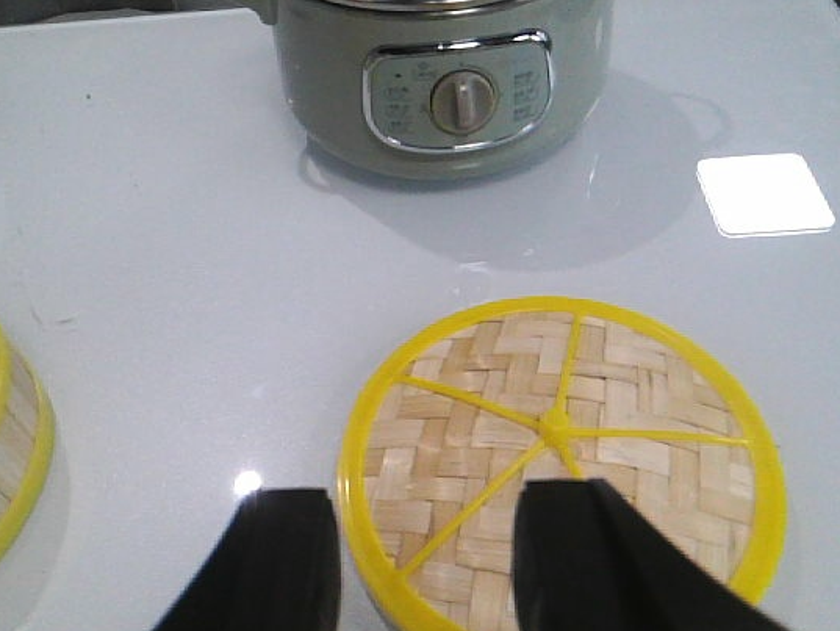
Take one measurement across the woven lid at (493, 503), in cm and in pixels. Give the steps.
Actual size ≈ 22.0 cm
Edges: (355, 560), (749, 398)
Size in pixels = √((749 − 355)² + (560 − 398)²) = 426 px
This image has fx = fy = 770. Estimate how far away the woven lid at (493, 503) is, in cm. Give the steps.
Distance from the camera = focal length × actual size ÷ size in pixels = 770 × 22.0 ÷ 426 = 39.8 cm
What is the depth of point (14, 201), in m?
0.584
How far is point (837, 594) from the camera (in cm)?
35.9
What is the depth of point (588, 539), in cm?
9.8
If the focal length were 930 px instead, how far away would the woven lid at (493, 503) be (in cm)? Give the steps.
Distance from the camera = focal length × actual size ÷ size in pixels = 930 × 22.0 ÷ 426 = 48.0 cm
